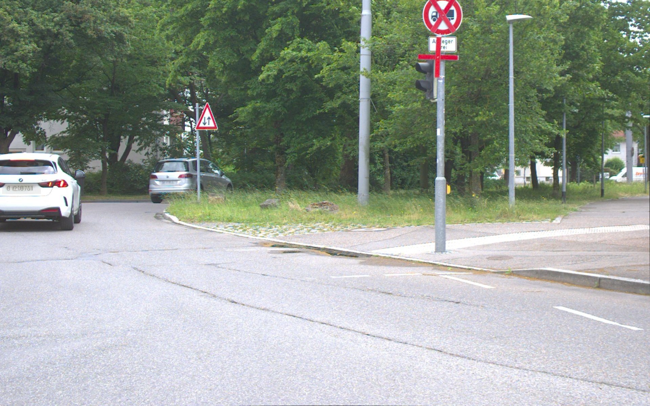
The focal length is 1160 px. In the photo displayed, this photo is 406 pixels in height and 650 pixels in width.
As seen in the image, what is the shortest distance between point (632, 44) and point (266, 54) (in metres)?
17.3

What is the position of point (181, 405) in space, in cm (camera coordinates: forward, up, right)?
(694, -123, -85)

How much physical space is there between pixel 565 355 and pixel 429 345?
111 centimetres

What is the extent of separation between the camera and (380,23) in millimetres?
26396

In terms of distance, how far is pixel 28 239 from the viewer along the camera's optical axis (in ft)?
65.5

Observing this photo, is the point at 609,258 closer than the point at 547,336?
No

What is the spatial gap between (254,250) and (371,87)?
29.8 feet

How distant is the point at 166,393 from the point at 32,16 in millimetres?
34960

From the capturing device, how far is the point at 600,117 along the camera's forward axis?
4569 centimetres

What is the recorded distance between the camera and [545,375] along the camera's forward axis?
7.98 metres

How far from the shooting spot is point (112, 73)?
47526 mm

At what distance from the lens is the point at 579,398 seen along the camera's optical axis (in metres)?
7.15

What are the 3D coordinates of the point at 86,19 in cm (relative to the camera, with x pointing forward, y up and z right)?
(4131, 636, -841)

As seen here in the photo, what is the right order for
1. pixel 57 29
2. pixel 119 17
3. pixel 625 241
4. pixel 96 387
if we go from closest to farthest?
pixel 96 387 < pixel 625 241 < pixel 57 29 < pixel 119 17

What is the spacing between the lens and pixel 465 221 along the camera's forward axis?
22270 mm

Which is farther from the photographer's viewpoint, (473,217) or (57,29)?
(57,29)

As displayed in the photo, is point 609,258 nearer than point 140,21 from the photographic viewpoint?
Yes

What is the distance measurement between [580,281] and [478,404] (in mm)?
6952

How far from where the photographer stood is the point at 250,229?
73.8 feet

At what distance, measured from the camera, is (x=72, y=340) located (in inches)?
369

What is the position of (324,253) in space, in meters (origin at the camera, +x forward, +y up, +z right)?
(17.83, -0.84, 0.03)

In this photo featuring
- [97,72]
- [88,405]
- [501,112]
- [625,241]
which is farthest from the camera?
[97,72]

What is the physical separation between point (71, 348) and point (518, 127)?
17.8m
